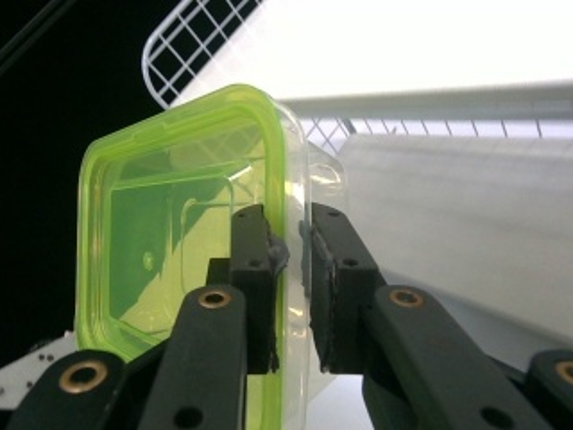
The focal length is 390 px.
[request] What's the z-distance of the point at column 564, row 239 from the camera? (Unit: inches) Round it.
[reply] 11 inches, roughly.
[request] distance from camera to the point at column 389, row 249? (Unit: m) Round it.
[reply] Close to 0.35 metres.
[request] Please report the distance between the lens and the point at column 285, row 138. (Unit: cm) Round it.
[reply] 12 centimetres from the camera.
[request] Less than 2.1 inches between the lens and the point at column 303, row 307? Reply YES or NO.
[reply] NO
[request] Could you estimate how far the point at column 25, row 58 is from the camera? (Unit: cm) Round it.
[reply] Approximately 91 centimetres.
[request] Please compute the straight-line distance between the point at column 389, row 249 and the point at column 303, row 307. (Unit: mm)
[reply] Roughly 266 millimetres.
